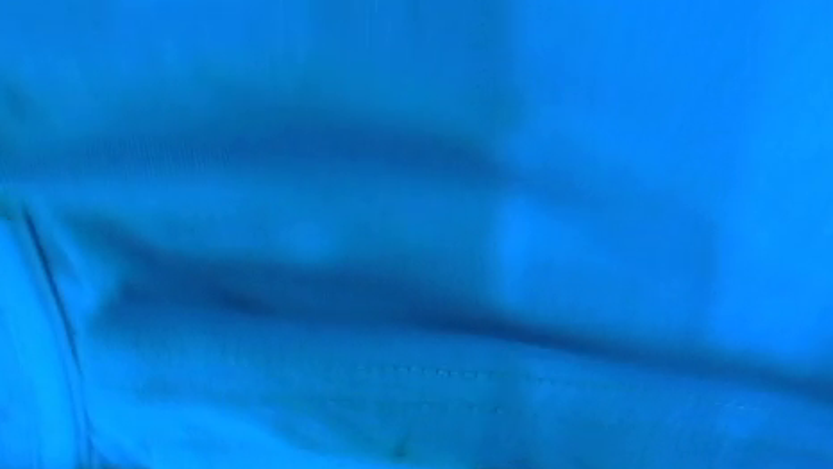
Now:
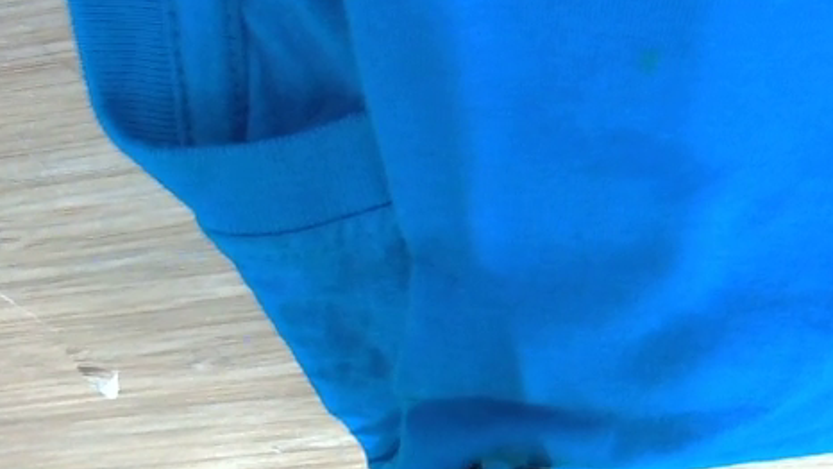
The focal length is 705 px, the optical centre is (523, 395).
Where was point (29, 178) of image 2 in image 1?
out of view
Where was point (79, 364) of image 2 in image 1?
out of view
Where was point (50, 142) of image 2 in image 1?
out of view
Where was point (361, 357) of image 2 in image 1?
out of view
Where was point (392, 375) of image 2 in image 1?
out of view
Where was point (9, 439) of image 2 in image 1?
out of view
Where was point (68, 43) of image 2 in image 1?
out of view
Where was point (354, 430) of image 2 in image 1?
out of view
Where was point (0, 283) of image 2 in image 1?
out of view
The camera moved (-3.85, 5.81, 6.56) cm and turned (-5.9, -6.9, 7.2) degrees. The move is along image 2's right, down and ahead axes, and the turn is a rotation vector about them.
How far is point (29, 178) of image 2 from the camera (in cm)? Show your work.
Same point in image 1: out of view, so can't triangulate
Depth by eye ≈ 11.9 cm
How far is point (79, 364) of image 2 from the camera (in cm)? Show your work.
Same point in image 1: out of view, so can't triangulate
Depth by eye ≈ 15.0 cm
